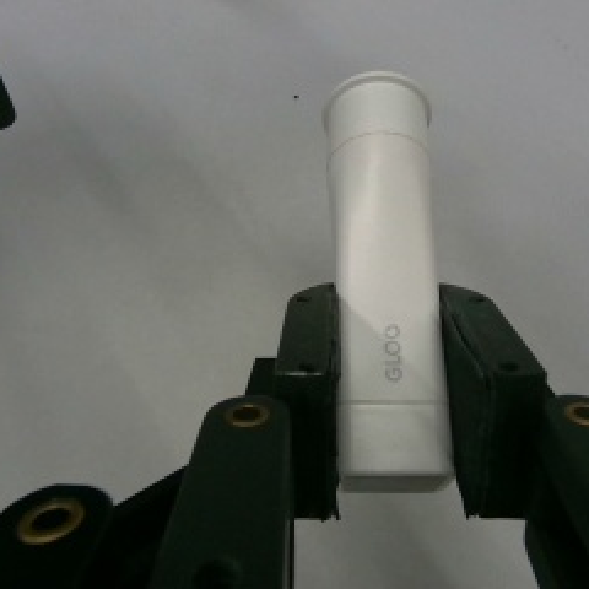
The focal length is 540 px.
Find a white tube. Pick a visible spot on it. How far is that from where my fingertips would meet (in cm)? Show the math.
Where the fingertips would meet: at (382, 325), depth ≈ 11.2 cm
White tube: at (393, 411), depth ≈ 7.9 cm
Forward = object depth - fingertip depth = 7.9 - 11.2 = -3.3 cm
Right of the fingertips ≈ -0.1 cm
Down from the fingertips ≈ 1.1 cm
Distance = √(forward² + right² + down²) = √((-3.3)² + (-0.1)² + 1.1²) = 3.5 cm
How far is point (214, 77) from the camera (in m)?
0.246
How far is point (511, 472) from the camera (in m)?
0.072
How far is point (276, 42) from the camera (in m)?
0.255
